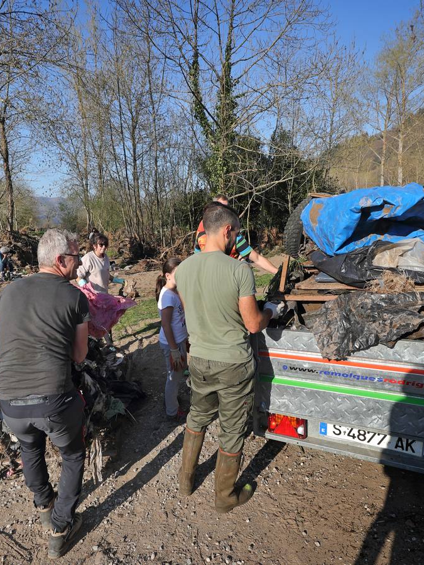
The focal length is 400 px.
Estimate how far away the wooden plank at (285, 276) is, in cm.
349.2
